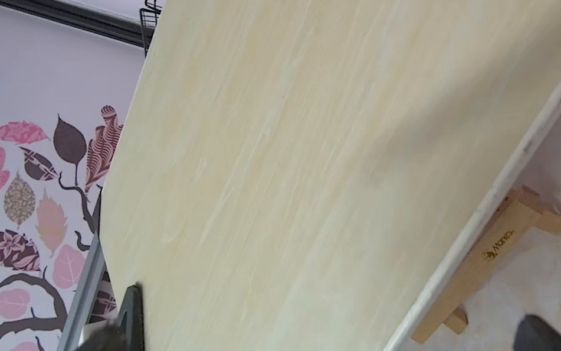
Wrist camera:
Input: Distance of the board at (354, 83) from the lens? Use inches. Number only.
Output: 5.9
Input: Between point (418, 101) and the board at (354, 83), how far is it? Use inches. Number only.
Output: 1.2
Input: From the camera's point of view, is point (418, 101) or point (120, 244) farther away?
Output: point (120, 244)
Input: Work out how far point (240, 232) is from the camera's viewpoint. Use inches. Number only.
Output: 8.1
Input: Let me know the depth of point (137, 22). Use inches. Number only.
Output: 32.0
